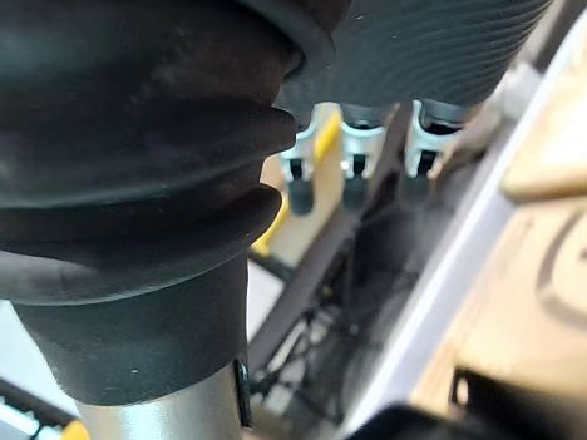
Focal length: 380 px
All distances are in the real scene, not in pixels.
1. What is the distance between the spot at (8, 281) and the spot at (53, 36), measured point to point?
About 3.4 cm.
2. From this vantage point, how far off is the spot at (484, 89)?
About 8.8 cm.
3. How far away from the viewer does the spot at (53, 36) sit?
About 4.1 cm.
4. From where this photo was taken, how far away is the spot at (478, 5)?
About 6.3 cm.
